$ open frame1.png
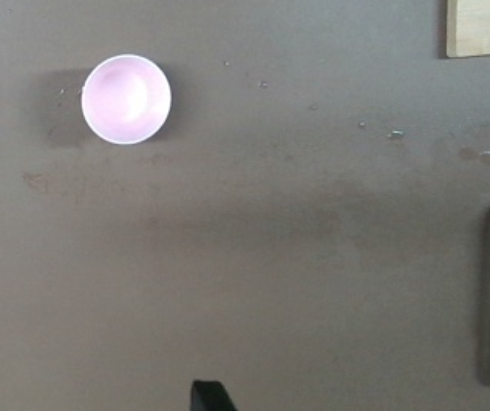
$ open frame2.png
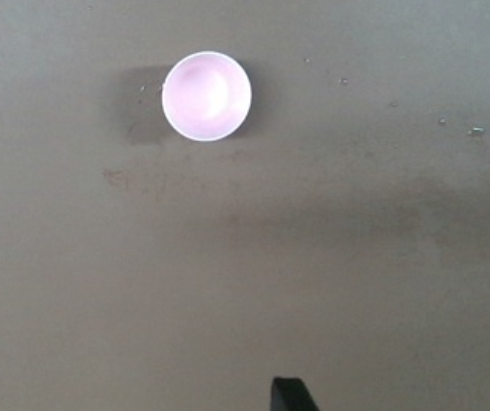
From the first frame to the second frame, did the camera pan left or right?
left
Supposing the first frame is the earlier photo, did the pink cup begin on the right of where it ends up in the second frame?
no
